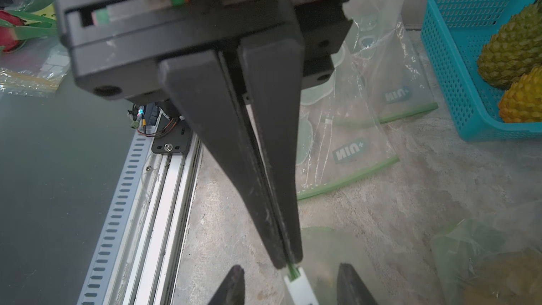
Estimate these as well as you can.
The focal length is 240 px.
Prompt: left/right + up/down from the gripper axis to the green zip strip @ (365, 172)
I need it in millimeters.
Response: 136 millimeters to the right, then 161 millimeters down

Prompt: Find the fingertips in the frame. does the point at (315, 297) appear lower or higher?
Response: lower

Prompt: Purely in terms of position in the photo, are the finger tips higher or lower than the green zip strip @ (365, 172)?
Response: lower

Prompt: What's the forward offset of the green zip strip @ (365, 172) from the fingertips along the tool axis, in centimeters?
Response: roughly 30.8 centimeters

